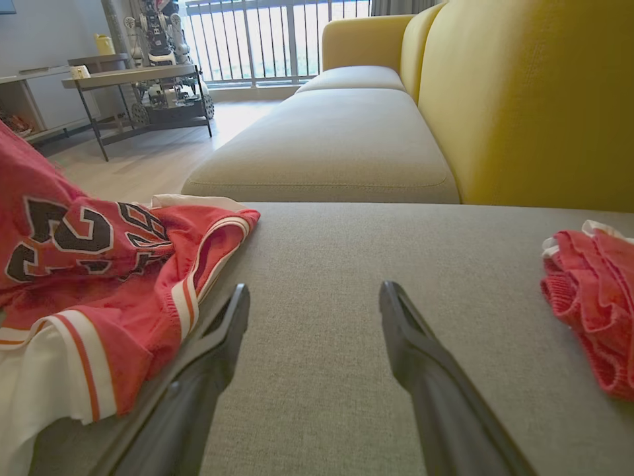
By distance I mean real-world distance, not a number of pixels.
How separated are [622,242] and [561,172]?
0.983ft

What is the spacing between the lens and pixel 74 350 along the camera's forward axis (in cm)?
18.3

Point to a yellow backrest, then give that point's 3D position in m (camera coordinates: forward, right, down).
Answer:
[545, 99], at (0.463, 0.323, -0.195)

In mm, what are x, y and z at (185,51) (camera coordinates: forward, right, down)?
(2667, -1086, -1544)

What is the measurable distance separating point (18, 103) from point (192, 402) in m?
2.928

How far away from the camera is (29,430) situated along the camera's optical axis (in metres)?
0.151

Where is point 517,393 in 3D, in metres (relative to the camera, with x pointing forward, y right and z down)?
(0.196, 0.119, 0.092)

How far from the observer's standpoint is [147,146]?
2.241 meters

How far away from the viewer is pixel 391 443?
0.578 feet

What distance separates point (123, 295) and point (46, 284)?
8.0 centimetres

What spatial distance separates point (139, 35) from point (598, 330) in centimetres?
327.8

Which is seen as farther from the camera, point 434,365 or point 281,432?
point 281,432

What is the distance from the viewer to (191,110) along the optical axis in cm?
271.2

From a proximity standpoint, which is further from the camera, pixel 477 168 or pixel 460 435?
pixel 477 168

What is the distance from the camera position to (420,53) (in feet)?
4.767

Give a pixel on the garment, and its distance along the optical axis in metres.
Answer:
[104,277], 0.277 metres

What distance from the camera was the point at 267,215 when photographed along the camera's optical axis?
0.411 m

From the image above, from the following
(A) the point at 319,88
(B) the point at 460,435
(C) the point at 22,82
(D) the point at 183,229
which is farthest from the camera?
(C) the point at 22,82

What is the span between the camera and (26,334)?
9.09 inches
